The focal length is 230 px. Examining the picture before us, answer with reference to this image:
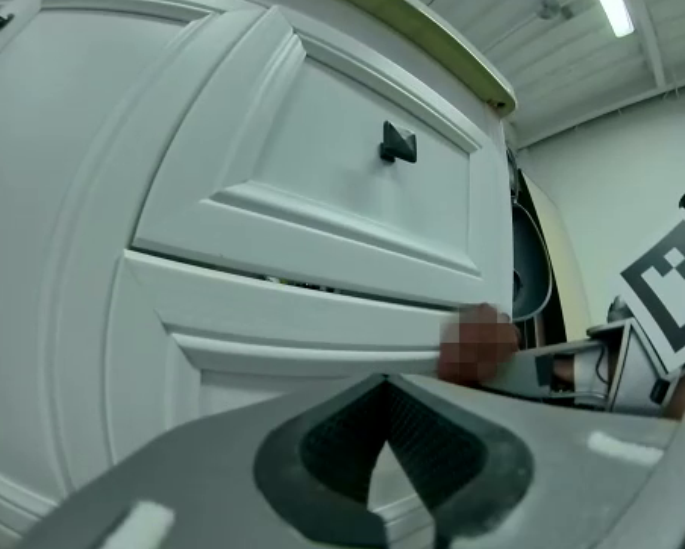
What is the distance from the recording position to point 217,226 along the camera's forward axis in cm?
11.5

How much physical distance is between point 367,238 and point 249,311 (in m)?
0.086

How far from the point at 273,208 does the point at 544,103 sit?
3246mm

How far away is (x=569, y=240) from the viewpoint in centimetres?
164.1

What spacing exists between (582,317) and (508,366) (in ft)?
7.487

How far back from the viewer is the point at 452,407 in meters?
0.070

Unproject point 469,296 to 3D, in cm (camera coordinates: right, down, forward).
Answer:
(11.6, 2.2, 19.0)

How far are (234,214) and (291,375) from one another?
0.095 m

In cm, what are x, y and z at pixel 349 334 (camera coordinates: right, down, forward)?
(0.4, 3.7, 14.0)

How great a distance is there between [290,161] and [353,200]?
0.050m

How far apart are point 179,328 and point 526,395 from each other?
0.204 metres

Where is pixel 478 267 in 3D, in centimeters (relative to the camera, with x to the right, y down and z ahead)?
(13.4, -0.6, 20.1)

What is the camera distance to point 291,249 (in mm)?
130

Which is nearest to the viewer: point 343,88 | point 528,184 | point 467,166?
point 343,88

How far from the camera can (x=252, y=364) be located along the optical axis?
0.389 ft

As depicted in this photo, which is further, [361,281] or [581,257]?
[581,257]

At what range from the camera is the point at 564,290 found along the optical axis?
4.036 feet

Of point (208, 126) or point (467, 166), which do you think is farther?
point (467, 166)

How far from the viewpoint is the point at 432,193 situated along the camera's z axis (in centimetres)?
18.8

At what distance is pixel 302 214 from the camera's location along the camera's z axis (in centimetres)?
13.4

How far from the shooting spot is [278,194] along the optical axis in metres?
0.132

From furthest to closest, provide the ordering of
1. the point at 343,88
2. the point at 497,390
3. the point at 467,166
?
the point at 467,166 → the point at 343,88 → the point at 497,390

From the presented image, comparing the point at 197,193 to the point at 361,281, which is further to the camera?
the point at 361,281
